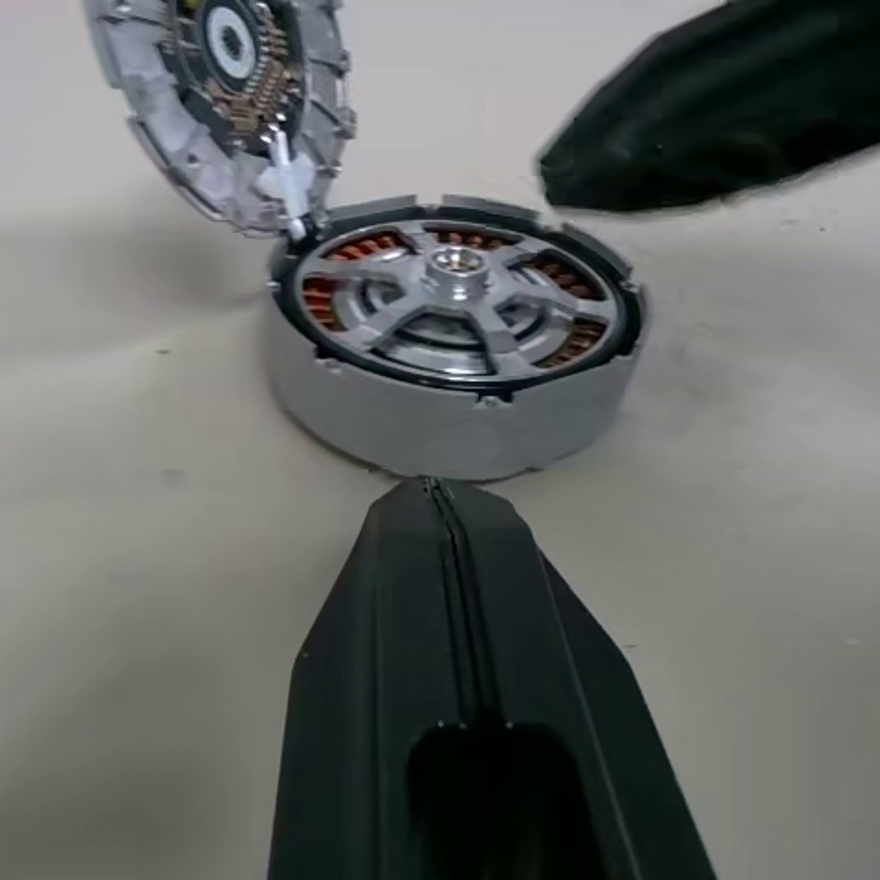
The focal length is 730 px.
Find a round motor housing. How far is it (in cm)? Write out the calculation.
Pixel: (455, 340)
Endpoints: (268, 325), (641, 349)
Size in the image = √((641 − 268)² + (349 − 325)²) = 374 px
Real size ≈ 8.4 cm
Depth = focal length × real size / size in the image = 730 × 8.4 / 374 = 16.4 cm
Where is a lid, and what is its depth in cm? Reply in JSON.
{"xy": [231, 83], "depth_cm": 17.3}
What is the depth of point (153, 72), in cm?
14.8
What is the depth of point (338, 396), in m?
0.154
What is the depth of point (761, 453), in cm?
17.2
